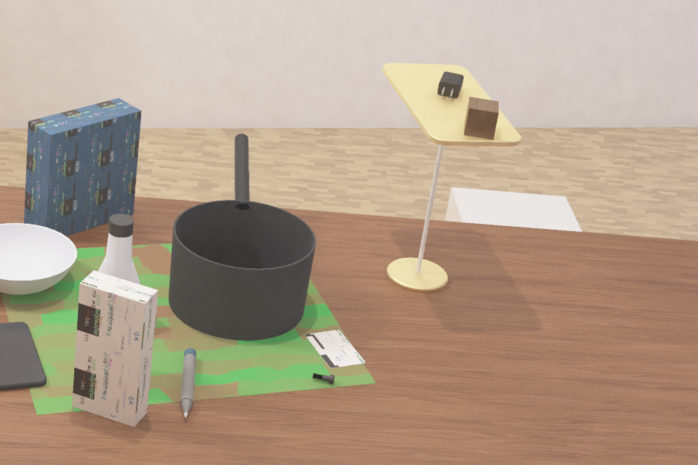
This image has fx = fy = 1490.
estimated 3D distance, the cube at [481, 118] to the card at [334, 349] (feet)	1.2
